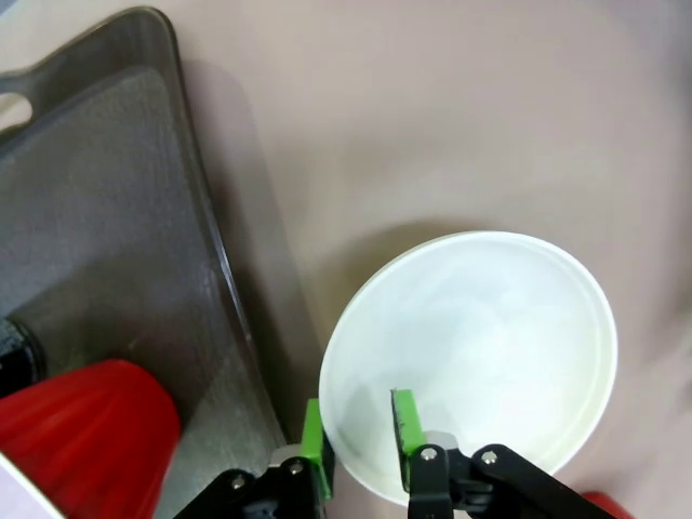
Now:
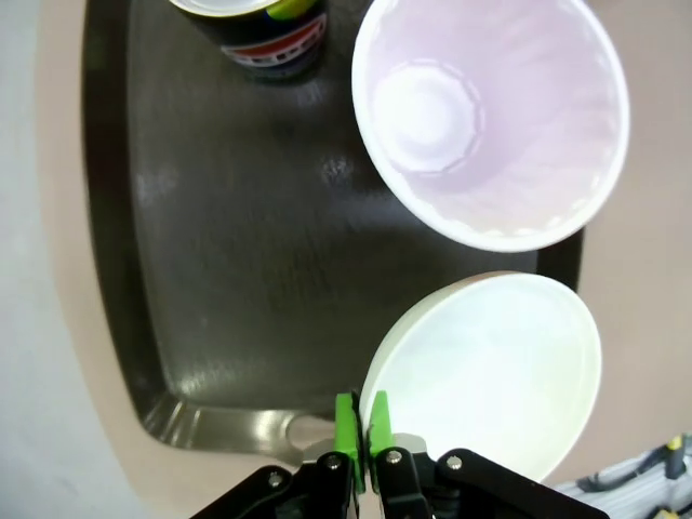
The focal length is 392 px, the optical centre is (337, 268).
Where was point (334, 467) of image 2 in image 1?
on the gripper
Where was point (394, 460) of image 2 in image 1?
on the gripper
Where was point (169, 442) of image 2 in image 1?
out of view
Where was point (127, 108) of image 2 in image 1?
out of view
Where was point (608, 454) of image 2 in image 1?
out of view
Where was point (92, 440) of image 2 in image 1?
out of view
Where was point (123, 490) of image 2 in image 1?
out of view
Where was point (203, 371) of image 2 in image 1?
out of view
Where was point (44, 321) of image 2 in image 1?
out of view
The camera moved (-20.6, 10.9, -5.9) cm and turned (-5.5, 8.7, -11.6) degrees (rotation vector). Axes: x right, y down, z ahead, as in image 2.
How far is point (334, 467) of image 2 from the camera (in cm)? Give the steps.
Match in image 1: it moves with the camera, so can't triangulate
Depth by eye ≈ 9.5 cm
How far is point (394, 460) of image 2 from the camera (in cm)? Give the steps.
Match in image 1: it moves with the camera, so can't triangulate
Depth by eye ≈ 9.2 cm
